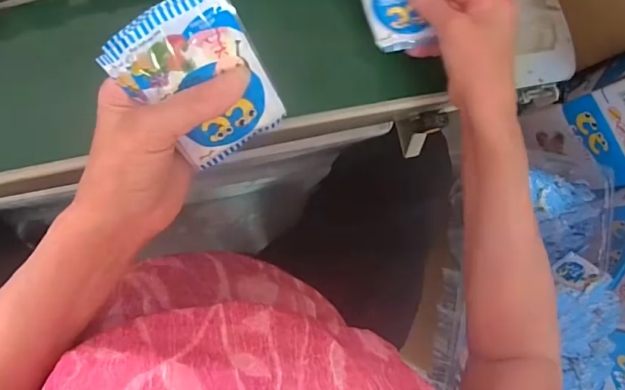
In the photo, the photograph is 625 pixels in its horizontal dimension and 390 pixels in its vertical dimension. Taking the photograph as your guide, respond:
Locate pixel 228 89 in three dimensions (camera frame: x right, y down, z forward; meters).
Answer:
(-0.046, -0.058, 0.250)

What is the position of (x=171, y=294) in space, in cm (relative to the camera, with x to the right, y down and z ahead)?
(-10.5, 7.7, 33.9)

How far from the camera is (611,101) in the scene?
778mm

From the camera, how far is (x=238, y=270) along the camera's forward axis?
1.241 feet

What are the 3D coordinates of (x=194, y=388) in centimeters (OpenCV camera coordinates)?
(-6.5, 11.3, 24.7)

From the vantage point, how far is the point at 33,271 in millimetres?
245

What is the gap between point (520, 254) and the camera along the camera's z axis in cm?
32.0

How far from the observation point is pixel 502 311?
322mm

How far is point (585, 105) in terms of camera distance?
2.808 feet

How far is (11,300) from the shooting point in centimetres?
24.3

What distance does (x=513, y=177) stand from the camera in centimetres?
31.6

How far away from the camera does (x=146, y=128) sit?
0.765 ft
